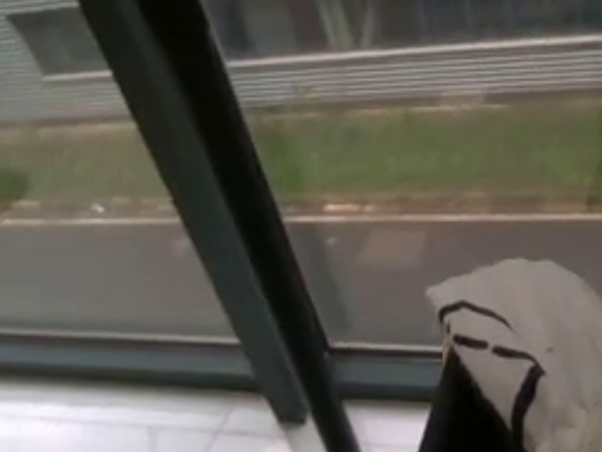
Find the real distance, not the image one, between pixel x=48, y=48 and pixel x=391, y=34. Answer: Roughly 0.6 m
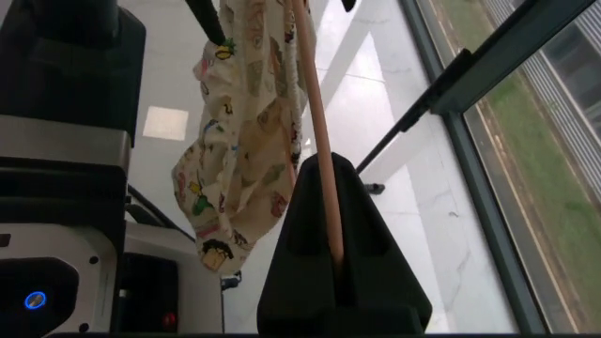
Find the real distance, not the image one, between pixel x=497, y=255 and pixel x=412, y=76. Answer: Roughly 1.2 m
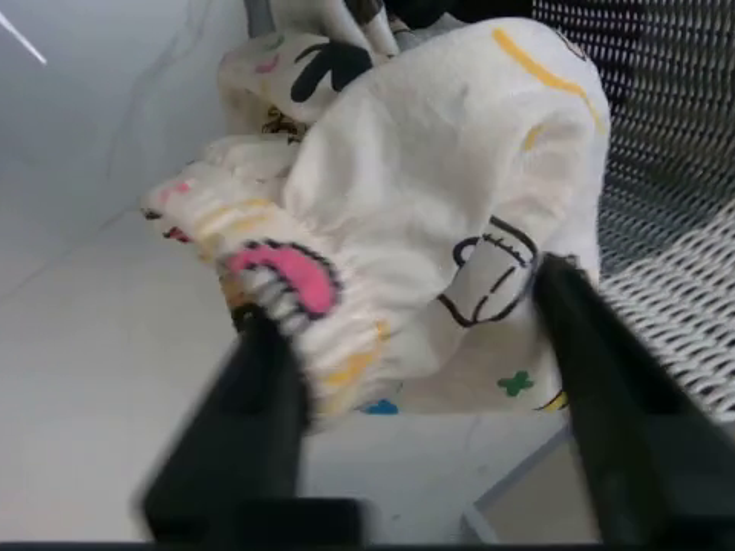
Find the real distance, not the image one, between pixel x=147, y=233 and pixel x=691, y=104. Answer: Roughly 0.6 m
